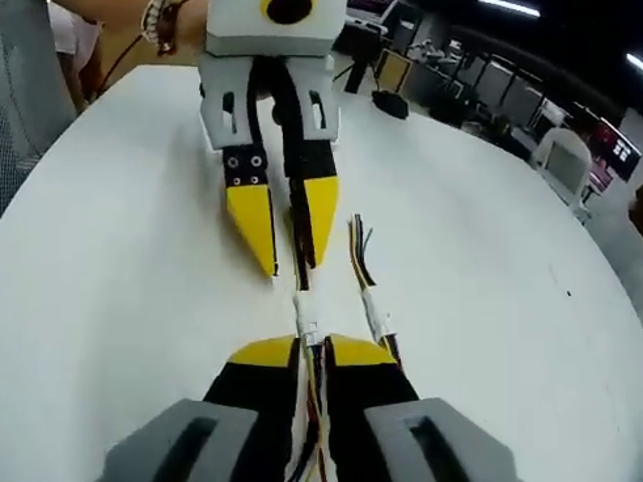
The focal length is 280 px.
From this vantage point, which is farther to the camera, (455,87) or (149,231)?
(455,87)

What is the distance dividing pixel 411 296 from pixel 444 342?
4.0 cm

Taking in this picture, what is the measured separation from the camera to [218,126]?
0.13 m

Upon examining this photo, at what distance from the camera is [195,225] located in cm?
16.3

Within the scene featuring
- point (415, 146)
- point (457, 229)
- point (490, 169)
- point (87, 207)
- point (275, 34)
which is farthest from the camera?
point (490, 169)

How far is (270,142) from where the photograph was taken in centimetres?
26.3

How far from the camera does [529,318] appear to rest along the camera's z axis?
204 mm

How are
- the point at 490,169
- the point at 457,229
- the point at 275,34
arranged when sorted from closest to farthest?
the point at 275,34, the point at 457,229, the point at 490,169

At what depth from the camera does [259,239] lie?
136 millimetres

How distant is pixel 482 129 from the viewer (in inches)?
159.84

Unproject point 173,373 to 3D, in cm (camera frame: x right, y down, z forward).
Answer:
(-6.5, 6.2, 10.2)

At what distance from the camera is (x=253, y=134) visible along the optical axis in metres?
0.14

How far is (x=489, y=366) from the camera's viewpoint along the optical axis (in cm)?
15.6

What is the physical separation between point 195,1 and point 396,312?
0.26 meters

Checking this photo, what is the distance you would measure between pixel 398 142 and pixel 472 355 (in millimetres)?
319

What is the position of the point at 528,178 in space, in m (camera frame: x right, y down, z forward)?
(0.598, -0.161, 0.615)

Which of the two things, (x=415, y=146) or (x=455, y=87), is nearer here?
(x=415, y=146)

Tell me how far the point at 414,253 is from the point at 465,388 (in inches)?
4.45

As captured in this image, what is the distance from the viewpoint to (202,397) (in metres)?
0.10

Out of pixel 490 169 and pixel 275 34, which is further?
pixel 490 169

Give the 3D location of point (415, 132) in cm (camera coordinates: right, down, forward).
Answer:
(17.4, -19.2, 45.3)

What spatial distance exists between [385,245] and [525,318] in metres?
0.16

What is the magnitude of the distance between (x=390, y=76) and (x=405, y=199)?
16.058 feet
